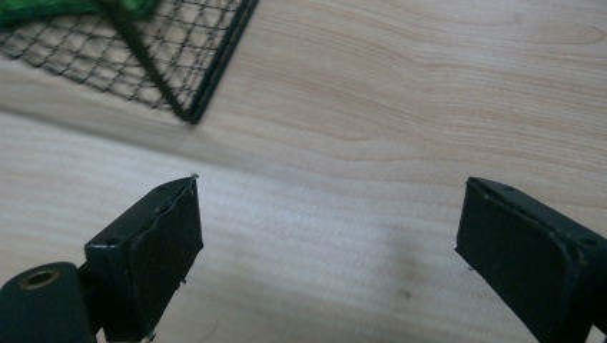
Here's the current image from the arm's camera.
Input: The point at (564, 15) or the point at (238, 167), which one's closer? Format: JSON
Output: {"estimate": "point at (238, 167)"}
Input: The point at (440, 83) or the point at (382, 225), which one's closer? Format: JSON
Output: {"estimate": "point at (382, 225)"}
Input: The point at (312, 43) or the point at (249, 215), which one's closer? Format: JSON
Output: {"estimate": "point at (249, 215)"}
Input: How far away from the viewer does the point at (570, 112) sit, in millimeters? Format: JSON
Output: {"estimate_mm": 142}
Input: how far is it the point at (249, 215) to the point at (382, 225)
Use millimeters. Format: JSON
Output: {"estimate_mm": 54}
